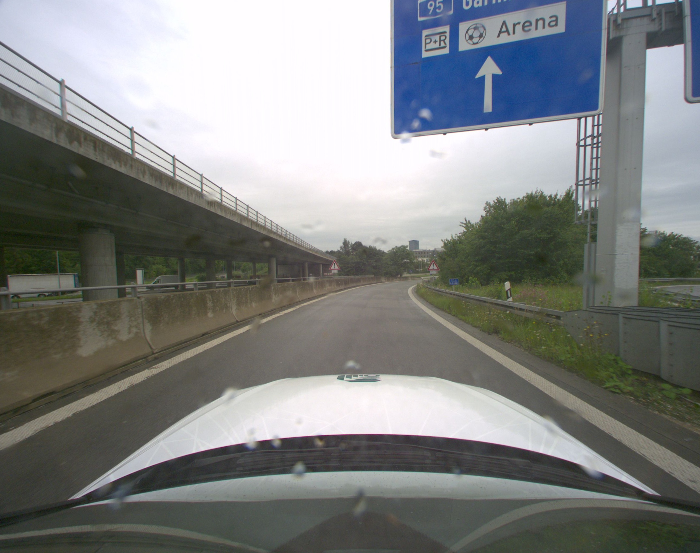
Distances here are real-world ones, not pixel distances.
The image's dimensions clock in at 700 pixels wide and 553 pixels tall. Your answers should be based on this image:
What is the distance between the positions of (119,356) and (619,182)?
1067 centimetres

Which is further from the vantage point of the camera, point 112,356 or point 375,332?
point 375,332

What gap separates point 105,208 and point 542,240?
1102 inches

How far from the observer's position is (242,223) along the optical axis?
62.3 feet

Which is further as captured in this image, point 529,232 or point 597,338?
point 529,232

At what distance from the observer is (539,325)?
6.17 metres

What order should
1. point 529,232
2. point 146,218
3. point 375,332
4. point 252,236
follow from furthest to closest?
point 252,236 > point 529,232 > point 146,218 > point 375,332

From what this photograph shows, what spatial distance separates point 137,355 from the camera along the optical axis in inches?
167

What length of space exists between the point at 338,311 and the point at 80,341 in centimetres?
759

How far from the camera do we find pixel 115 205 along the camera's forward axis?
10.8 metres

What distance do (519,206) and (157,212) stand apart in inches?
947

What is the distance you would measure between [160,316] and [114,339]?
97 cm

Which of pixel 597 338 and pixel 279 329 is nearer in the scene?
pixel 597 338

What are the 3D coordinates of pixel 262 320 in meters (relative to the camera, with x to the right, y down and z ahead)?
(-2.89, 1.41, 8.17)

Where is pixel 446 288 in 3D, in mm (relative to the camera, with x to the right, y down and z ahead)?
(5313, 785, 15258)

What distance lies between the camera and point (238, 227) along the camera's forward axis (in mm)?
21395

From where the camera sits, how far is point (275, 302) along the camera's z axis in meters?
10.7

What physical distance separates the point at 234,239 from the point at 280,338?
23107 mm

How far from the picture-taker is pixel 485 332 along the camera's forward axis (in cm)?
697

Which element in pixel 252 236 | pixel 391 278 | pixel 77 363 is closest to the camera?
pixel 77 363

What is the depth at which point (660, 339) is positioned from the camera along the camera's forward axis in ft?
11.6

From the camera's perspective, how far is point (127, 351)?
166 inches

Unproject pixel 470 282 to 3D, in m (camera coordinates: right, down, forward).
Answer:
(8.38, 0.52, 18.98)
